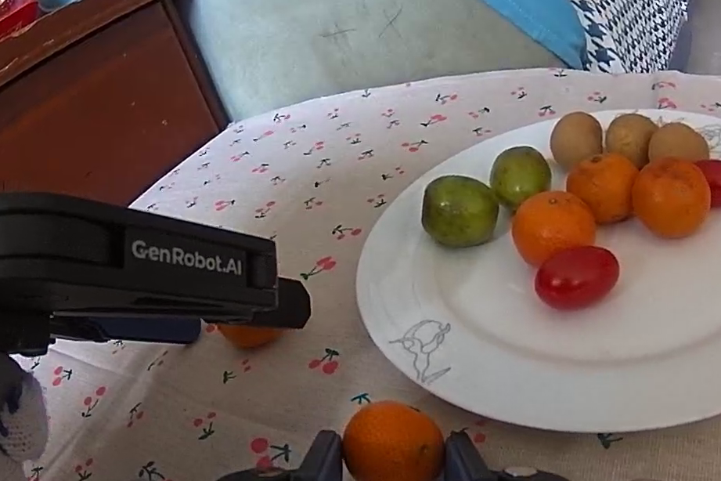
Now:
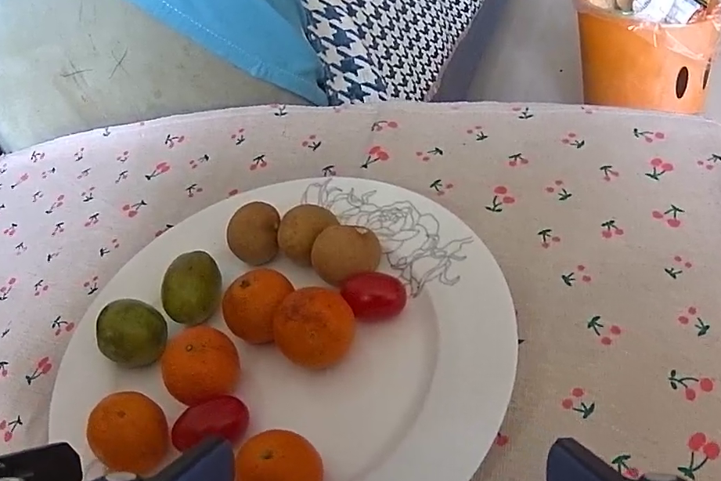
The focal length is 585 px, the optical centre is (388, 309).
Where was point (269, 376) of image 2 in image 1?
[625, 247]
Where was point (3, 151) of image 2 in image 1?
[235, 119]
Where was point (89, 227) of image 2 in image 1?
[363, 160]
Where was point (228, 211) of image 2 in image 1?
[537, 133]
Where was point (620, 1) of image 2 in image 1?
out of view
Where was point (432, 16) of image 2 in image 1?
[645, 45]
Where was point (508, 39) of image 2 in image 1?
hidden
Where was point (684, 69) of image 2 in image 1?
out of view
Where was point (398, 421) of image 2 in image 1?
out of view
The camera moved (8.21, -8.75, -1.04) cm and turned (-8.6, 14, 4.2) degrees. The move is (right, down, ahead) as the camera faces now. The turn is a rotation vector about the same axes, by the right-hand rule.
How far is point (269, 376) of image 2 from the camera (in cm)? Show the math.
Match in image 1: (625, 247)
Lens distortion: too large to triangulate
Estimated depth ≈ 23.3 cm
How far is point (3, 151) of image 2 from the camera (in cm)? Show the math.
Match in image 1: (235, 119)
Lens distortion: too large to triangulate
Estimated depth ≈ 45.1 cm
